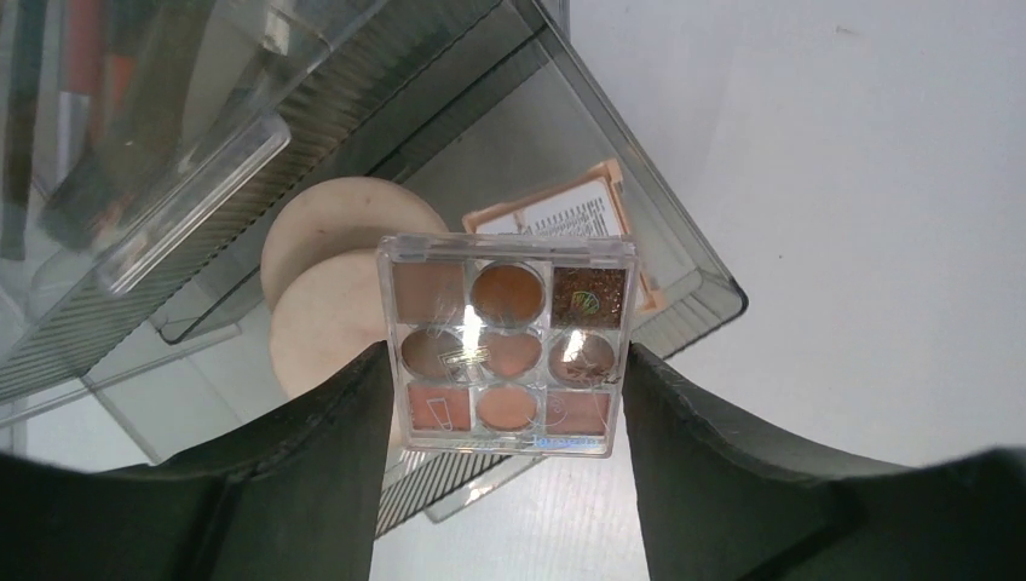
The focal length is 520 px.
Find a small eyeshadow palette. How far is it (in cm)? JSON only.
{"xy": [507, 305], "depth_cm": 12.9}
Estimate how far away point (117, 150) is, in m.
0.17
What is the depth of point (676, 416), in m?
0.10
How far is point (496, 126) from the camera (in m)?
0.28
